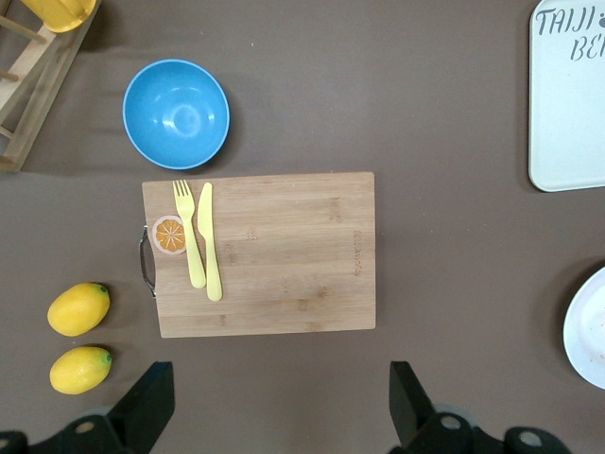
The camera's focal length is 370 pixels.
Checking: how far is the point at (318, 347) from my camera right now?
It's roughly 0.575 m from the lens.
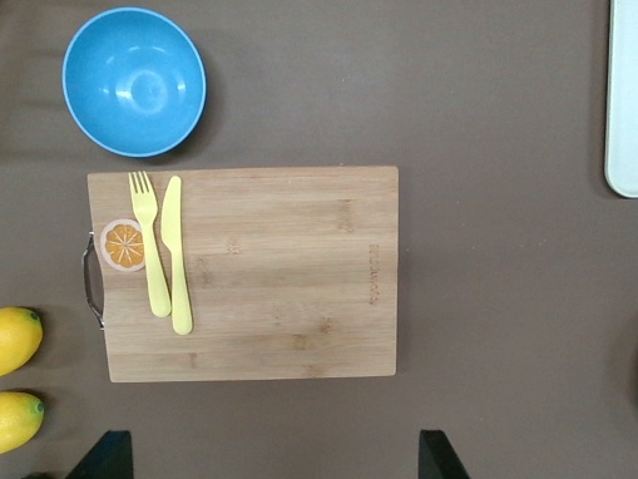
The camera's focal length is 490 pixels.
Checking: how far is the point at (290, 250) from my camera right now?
It's roughly 0.525 m from the lens.
